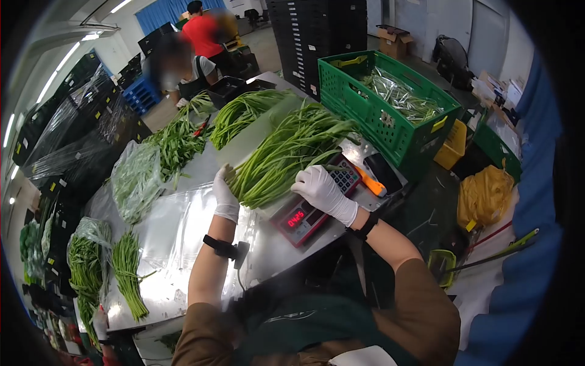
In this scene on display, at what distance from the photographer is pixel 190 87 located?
114.3 centimetres

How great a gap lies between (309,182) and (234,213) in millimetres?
192

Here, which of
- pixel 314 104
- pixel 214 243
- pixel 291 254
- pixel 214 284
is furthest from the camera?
pixel 314 104

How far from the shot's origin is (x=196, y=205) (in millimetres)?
655

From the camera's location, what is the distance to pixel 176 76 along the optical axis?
3.753 feet

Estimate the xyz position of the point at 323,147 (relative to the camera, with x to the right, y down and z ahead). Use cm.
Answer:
(11.5, -9.3, 50.7)

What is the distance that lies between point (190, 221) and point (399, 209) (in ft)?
4.513

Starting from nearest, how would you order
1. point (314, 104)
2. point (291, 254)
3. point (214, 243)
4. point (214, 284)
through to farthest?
point (214, 284) → point (214, 243) → point (291, 254) → point (314, 104)

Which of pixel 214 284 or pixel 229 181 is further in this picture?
pixel 229 181

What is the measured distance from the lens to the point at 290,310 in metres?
0.428

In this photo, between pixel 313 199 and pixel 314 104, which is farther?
pixel 314 104

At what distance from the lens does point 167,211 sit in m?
0.700

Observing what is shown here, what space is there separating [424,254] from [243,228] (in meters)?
1.360

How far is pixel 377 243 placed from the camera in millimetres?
369

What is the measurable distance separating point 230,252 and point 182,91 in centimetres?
129.7

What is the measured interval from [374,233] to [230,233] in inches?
13.12

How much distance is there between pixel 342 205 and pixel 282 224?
17.1 centimetres

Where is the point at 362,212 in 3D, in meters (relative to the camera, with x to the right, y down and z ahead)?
(0.182, 0.072, 0.395)

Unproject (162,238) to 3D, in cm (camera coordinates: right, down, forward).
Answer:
(-49.1, 23.5, 62.3)

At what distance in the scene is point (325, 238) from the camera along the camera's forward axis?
0.510 m

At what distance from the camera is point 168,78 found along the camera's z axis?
1199 millimetres

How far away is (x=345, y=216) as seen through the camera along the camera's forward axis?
402mm
